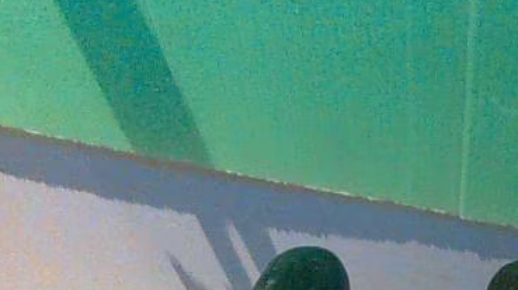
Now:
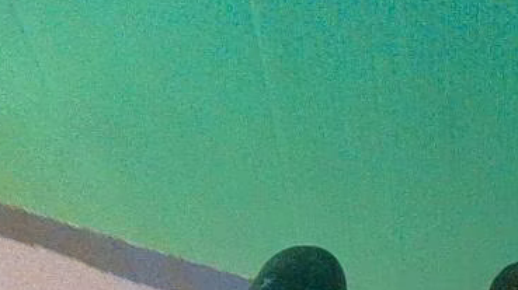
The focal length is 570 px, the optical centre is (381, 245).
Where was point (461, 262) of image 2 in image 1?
[325, 116]
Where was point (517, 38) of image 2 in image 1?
out of view
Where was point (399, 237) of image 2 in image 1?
[270, 96]
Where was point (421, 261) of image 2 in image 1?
[292, 118]
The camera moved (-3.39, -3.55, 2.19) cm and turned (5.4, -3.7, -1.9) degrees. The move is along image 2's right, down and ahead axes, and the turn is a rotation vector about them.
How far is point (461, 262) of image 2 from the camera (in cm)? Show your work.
In image 1: (325, 116)
Lens distortion: small
With the camera's turn undone = (325, 116) rotated by (-5.4, 3.7, 1.9) degrees = (366, 171)
Parallax in x = 366 - 461 = -95 px
Pixels from centre = 366 - 381 = -15 px
Depth = (focal length × move right - pixels from centre × move ahead) / parallax = (570 × (-3.39) - (-15) × 2.19) / (-95) = (-1932.3 - (-32.85)) / (-95) = -1899.45 / (-95) = 20.0 cm
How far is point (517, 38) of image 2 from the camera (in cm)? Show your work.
In image 1: out of view, so can't triangulate
Estimated depth ≈ 14.9 cm
